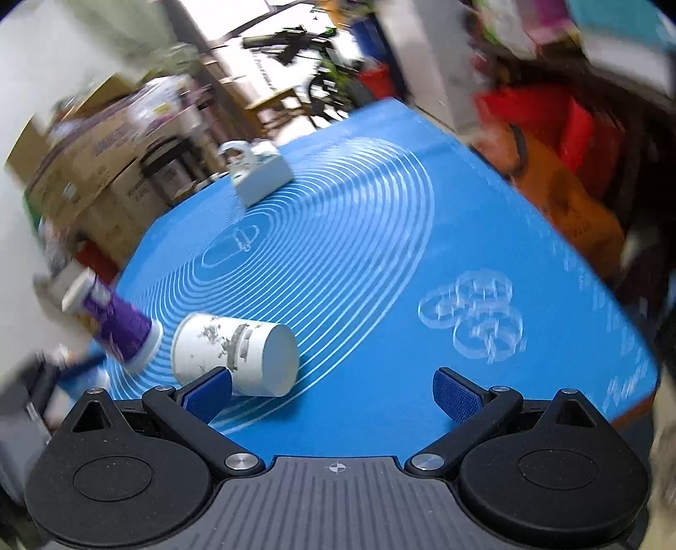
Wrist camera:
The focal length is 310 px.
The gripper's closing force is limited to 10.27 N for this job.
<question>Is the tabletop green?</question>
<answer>No, it isn't.</answer>
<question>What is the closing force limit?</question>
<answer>10.27 N</answer>
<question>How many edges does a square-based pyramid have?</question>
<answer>Eight edges</answer>
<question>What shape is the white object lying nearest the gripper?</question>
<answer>It is a cylinder.</answer>
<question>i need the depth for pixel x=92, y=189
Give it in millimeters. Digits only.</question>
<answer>675</answer>
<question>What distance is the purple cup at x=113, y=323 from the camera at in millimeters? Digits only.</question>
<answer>291</answer>
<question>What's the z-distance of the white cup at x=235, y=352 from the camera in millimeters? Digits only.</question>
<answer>197</answer>
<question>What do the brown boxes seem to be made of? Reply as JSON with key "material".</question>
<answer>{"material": "cardboard"}</answer>
